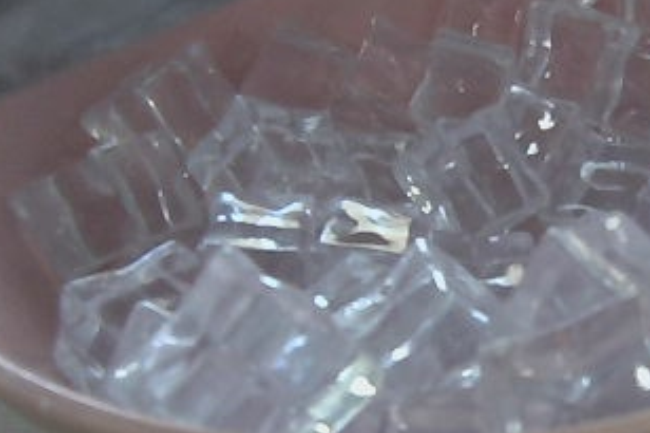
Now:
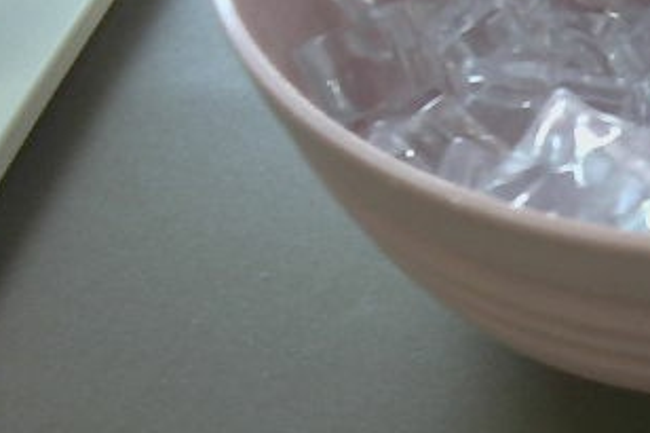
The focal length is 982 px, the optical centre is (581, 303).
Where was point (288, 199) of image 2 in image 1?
hidden
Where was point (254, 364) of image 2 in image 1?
hidden
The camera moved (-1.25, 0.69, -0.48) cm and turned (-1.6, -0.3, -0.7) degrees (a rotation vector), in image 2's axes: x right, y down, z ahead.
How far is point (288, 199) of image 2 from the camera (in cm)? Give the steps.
Same point in image 1: hidden, so can't triangulate
Estimated depth ≈ 27.3 cm
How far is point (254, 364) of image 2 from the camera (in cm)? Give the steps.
Same point in image 1: hidden, so can't triangulate
Estimated depth ≈ 23.5 cm
